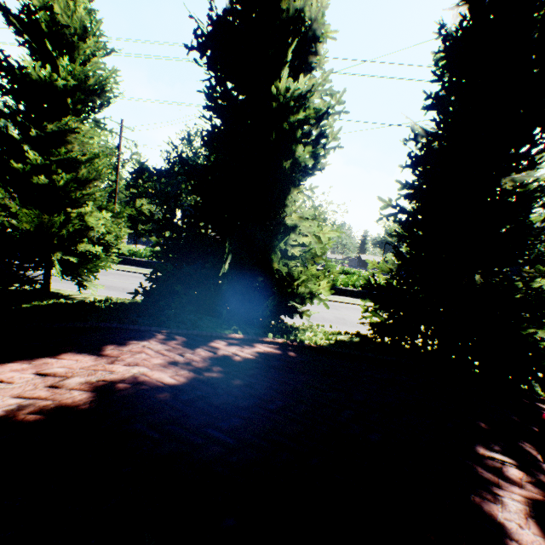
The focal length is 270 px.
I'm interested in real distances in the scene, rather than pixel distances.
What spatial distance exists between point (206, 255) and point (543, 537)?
6.35m

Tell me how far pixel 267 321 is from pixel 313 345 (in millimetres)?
1034

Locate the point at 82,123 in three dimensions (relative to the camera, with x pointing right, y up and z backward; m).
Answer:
(-5.67, 4.43, -8.12)

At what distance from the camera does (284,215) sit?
20.6 feet

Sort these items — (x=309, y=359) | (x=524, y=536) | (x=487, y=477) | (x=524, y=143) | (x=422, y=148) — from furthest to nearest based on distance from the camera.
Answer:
1. (x=422, y=148)
2. (x=524, y=143)
3. (x=309, y=359)
4. (x=487, y=477)
5. (x=524, y=536)

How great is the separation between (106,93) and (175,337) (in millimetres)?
7586

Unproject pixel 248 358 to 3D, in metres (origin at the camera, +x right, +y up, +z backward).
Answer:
(-0.38, -1.35, -4.30)

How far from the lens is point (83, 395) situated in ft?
8.37

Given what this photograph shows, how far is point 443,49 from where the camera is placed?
6.73 m

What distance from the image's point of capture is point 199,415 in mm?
2582

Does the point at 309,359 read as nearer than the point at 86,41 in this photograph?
Yes

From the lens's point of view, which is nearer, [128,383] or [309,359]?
[128,383]

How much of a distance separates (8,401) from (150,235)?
4496mm

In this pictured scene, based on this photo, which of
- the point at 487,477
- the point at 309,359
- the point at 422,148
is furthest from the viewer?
the point at 422,148

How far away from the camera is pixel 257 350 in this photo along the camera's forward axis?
15.4ft

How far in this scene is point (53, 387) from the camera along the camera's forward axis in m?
2.62

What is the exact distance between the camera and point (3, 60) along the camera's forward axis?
21.6 feet

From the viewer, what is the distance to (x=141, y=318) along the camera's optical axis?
205 inches

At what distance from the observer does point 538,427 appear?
2.73 meters

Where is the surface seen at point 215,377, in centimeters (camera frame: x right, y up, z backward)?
(-72, -132, -341)

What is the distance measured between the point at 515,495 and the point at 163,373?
12.1ft

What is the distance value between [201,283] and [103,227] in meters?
3.73

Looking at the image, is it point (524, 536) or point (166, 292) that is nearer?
point (524, 536)
